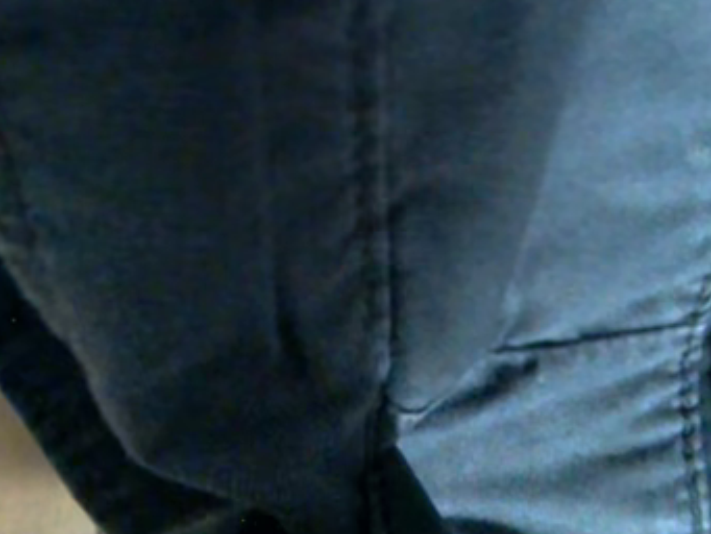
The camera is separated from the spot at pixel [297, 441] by 91 mm.
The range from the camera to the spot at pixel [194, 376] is 91 mm.
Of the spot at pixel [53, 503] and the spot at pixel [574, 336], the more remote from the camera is the spot at pixel [574, 336].
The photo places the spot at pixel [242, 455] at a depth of 91 mm.
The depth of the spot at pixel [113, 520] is 94 mm.
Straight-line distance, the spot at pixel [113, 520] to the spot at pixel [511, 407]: 62 mm.
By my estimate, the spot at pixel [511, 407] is 111 mm from the camera.
